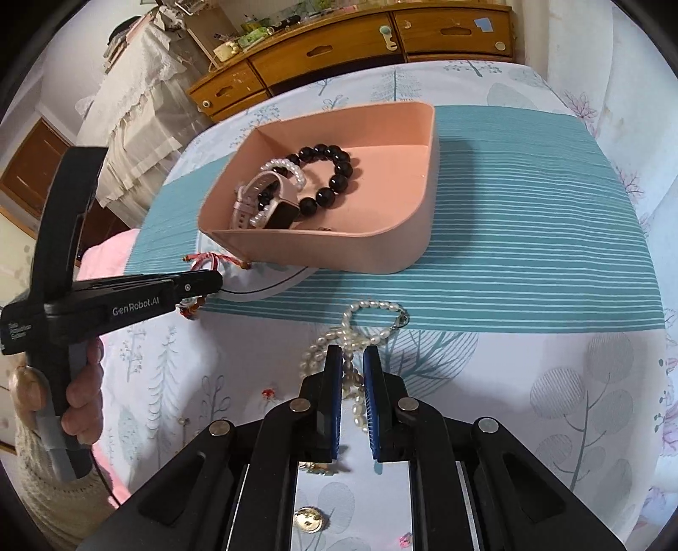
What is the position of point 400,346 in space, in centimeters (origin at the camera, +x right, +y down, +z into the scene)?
(2.8, 3.1, 14.2)

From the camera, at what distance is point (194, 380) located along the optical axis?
0.18 m

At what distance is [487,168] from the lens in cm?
16.5

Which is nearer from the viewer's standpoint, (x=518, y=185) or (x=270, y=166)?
(x=518, y=185)

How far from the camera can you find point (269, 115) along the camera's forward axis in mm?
326

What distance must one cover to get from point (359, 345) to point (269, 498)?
0.11 meters

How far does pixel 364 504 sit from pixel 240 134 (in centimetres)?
46.6

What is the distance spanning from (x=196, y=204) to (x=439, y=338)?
0.33m

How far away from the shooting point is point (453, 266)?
149mm

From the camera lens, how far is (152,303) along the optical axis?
4.03 inches

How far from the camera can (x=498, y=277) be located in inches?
5.38

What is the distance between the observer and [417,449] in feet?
0.19

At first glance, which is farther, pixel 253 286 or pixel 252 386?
pixel 253 286

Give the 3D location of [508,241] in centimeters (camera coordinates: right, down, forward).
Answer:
(10.0, -3.1, 14.2)

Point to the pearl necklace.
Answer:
[360, 322]

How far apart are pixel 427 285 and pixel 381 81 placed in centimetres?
30.4

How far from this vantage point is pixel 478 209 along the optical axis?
0.16 meters
